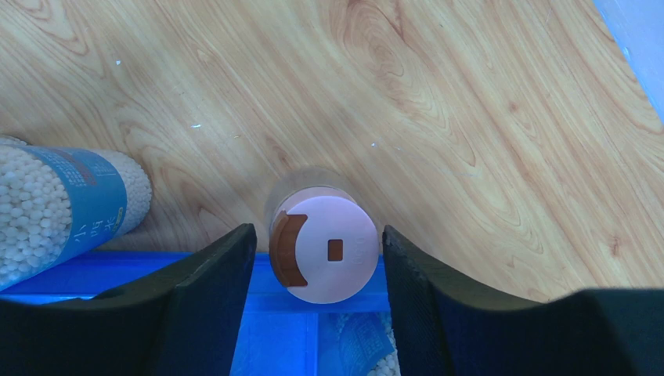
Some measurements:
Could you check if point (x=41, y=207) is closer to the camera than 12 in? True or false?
True
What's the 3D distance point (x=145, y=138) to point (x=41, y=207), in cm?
Around 10.8 cm
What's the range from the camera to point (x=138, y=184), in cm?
Around 21.4 cm
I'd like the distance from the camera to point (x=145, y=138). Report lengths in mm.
Around 229 mm
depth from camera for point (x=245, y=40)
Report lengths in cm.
Around 23.1 cm
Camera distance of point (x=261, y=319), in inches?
Around 9.7 in
